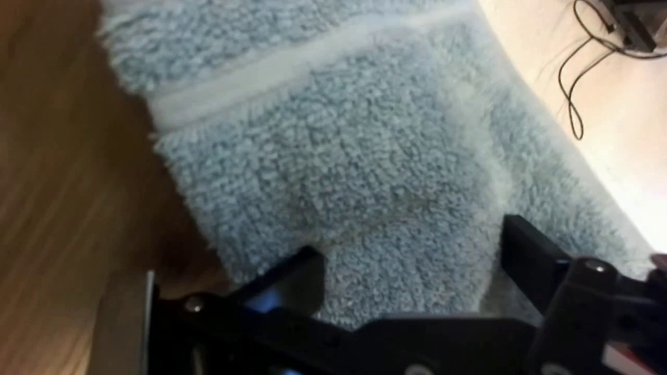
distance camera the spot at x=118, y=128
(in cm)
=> Around 11.4 centimetres.
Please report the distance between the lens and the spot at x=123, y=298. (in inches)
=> Around 3.7 inches.
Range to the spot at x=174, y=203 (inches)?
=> Around 5.1 inches.
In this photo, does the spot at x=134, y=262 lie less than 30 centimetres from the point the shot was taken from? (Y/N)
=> Y.
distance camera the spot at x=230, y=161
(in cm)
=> Around 11.1 centimetres.
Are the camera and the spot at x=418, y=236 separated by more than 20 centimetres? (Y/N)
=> N.
